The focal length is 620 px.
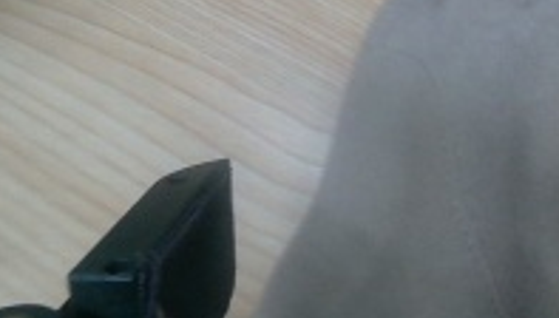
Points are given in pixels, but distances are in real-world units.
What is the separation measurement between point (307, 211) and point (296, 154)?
0.056ft

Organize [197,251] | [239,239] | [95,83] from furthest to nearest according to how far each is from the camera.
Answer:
[95,83] > [239,239] > [197,251]

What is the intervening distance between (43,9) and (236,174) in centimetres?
9.8

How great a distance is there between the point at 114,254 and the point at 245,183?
0.298ft

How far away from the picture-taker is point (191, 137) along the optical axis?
0.18m

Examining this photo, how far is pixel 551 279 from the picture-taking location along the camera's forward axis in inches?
4.05

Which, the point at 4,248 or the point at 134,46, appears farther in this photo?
the point at 134,46

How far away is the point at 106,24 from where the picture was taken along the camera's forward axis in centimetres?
20.7

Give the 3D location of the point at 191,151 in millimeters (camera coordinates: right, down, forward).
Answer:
(-23, -2, 174)

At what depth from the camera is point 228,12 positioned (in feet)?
0.65

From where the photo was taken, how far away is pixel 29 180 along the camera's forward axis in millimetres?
180

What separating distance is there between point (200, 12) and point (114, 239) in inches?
5.30

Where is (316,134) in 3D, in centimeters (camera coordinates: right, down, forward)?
(1.0, -0.6, 16.7)

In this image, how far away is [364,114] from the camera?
14.4 cm

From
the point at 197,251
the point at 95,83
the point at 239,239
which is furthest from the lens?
the point at 95,83

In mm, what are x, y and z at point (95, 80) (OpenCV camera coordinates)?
(-54, -23, 195)

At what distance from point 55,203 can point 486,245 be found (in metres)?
0.12

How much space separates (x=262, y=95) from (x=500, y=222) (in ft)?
0.27

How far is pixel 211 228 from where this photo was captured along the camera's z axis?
9.2cm

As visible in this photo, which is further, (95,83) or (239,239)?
(95,83)

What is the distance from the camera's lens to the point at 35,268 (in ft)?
0.54

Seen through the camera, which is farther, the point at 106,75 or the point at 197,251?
the point at 106,75

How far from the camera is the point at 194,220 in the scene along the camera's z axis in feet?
0.28
